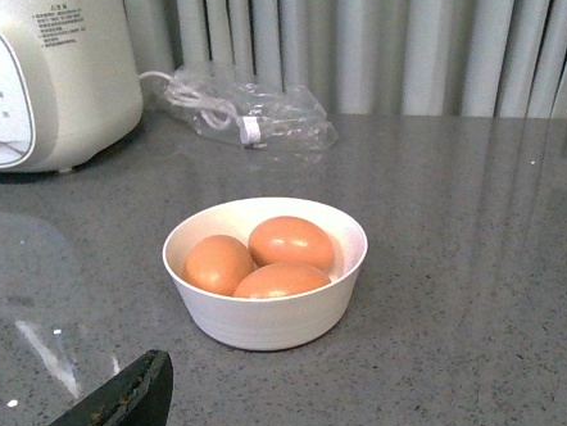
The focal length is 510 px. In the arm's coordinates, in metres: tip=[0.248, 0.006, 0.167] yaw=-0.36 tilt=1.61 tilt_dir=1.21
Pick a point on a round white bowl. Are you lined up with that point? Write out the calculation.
Round white bowl: at (272, 323)
Going straight down, the gripper lands: below the image
Gap right in the image ≈ -0.039 m
Gap up in the image ≈ 0.138 m
Image right, in the arm's axes = (cos(yaw), sin(yaw)) = (cos(-0.36), sin(-0.36)) = (0.936, -0.352)
Image up, in the arm's axes = (-sin(yaw), cos(yaw)) = (0.352, 0.936)
Move = gap right × image right + gap up × image up = -0.039 × (0.936, -0.352) + 0.138 × (0.352, 0.936) = (0.012, 0.143) m
Target = tip + move = (0.248, 0.006) + (0.012, 0.143) = (0.260, 0.149) m
Length of the move = √(0.012² + 0.143²) = 0.144 m
Lined up (within 0.02 m)? 0.144 ≥ 0.02, so no
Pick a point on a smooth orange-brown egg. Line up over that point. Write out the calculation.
Smooth orange-brown egg: at (281, 239)
Going straight down, the gripper lands: below the image
Gap right in the image ≈ -0.040 m
Gap up in the image ≈ 0.211 m
Image right, in the arm's axes = (cos(yaw), sin(yaw)) = (cos(-0.36), sin(-0.36)) = (0.936, -0.352)
Image up, in the arm's axes = (-sin(yaw), cos(yaw)) = (0.352, 0.936)
Move = gap right × image right + gap up × image up = -0.040 × (0.936, -0.352) + 0.211 × (0.352, 0.936) = (0.037, 0.212) m
Target = tip + move = (0.248, 0.006) + (0.037, 0.212) = (0.285, 0.218) m
Length of the move = √(0.037² + 0.212²) = 0.215 m
Lined up before the move (within 0.02 m)? 0.215 ≥ 0.02, so no
